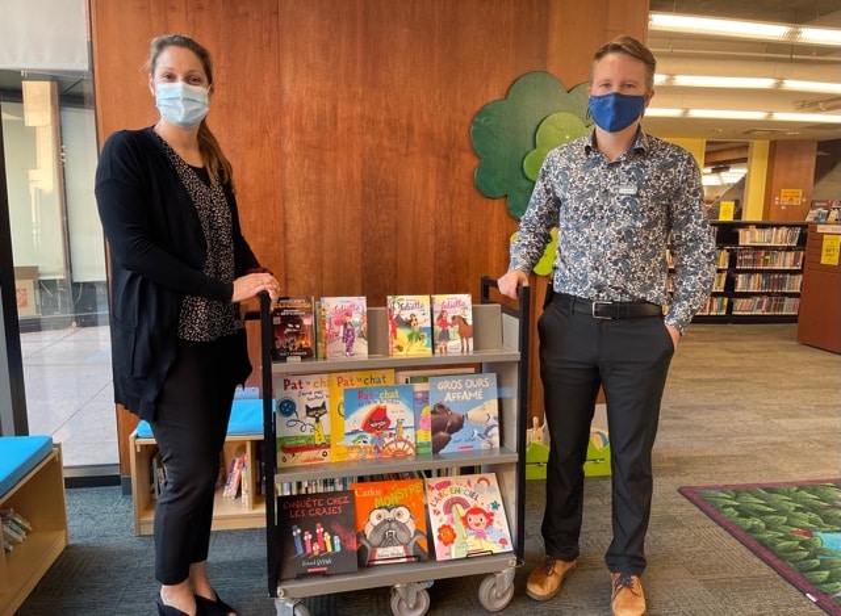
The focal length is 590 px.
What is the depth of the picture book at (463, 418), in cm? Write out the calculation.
Edges: (464, 374), (463, 451)
True size ≈ 27.4 cm
Size in pixels = √((464 - 463)² + (451 - 374)²) = 77 px
Depth = focal length × true size / size in pixels = 590 × 27.4 / 77 = 209.9 cm
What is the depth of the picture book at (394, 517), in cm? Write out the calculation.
Edges: (389, 479), (389, 563)
True size ≈ 29.6 cm
Size in pixels = 563 - 479 = 84 px
Depth = focal length × true size / size in pixels = 590 × 29.6 / 84 = 207.9 cm
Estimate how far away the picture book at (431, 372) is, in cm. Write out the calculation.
Edges: (395, 378), (478, 370)
True size ≈ 30.3 cm
Size in pixels = √((478 - 395)² + (378 - 370)²) = 83 px
Depth = focal length × true size / size in pixels = 590 × 30.3 / 83 = 215.4 cm
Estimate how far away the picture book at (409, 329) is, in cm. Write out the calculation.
Edges: (409, 295), (409, 356)
True size ≈ 20.7 cm
Size in pixels = 356 - 295 = 61 px
Depth = focal length × true size / size in pixels = 590 × 20.7 / 61 = 200.2 cm
